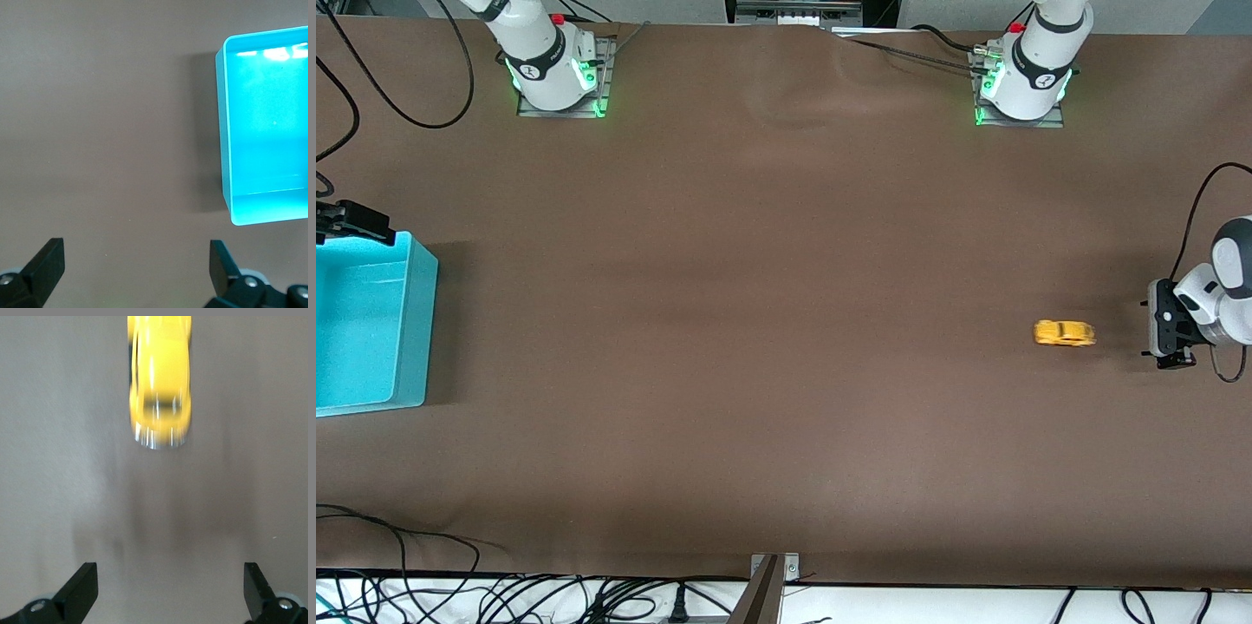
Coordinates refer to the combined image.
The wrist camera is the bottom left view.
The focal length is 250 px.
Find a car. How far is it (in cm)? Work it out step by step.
Location: (159, 380)
Endpoints: (129, 382), (189, 382)
Apparent size = 189 − 129 = 60 px
True size ≈ 4.3 cm
Depth = focal length × true size ÷ apparent size = 250 × 4.3 ÷ 60 = 17.9 cm
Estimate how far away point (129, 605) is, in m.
0.205
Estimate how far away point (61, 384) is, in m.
0.188
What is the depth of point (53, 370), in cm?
18.6
